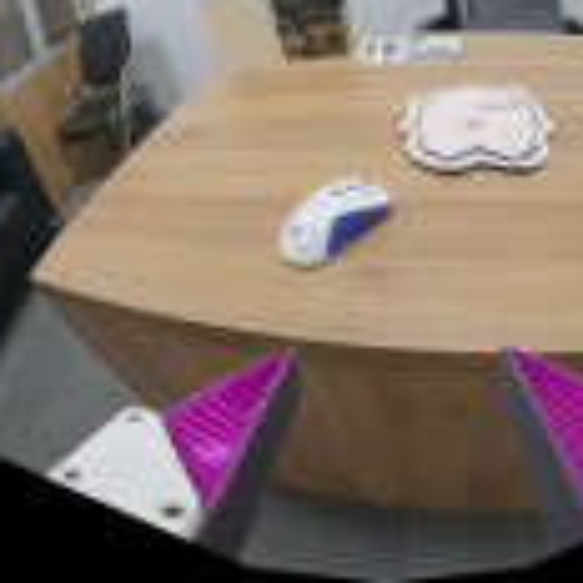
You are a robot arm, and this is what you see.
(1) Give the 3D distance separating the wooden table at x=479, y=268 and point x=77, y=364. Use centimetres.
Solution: 131.6
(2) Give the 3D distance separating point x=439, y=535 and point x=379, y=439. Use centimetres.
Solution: 48.3
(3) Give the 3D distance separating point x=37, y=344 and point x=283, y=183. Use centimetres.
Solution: 137.4
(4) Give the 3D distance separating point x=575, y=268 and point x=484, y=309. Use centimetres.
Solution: 7.0
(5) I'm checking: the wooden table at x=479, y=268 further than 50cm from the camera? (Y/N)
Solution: N
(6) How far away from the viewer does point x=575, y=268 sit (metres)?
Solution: 0.244
